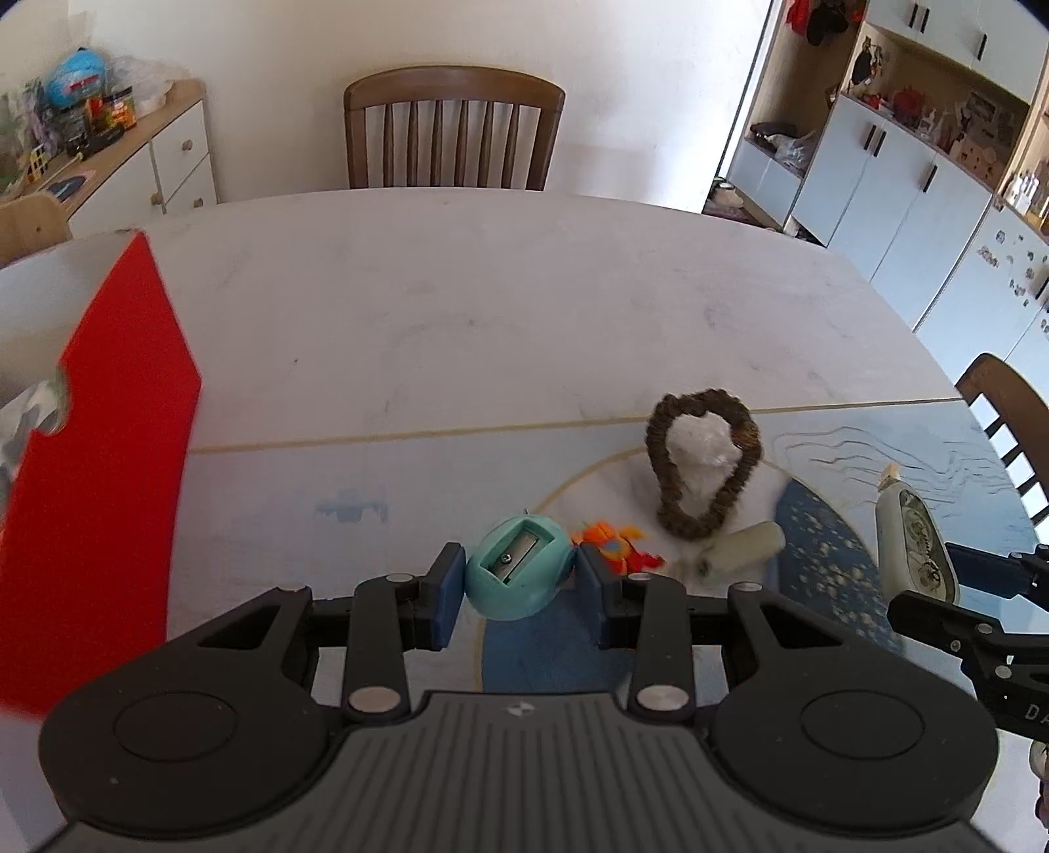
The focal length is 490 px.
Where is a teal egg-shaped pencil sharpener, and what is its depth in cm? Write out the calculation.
Position in the image: (518, 563)
Endpoints: (477, 609), (560, 527)
Apparent size = sqrt((560 - 477)**2 + (609 - 527)**2) = 117 px
Real size ~ 3.4 cm
Depth = focal length * real size / apparent size = 490 * 3.4 / 117 = 14.2 cm
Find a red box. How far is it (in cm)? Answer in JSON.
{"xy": [115, 594], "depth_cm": 13.0}
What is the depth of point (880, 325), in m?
0.43
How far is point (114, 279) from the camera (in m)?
0.14
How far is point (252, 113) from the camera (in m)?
0.77
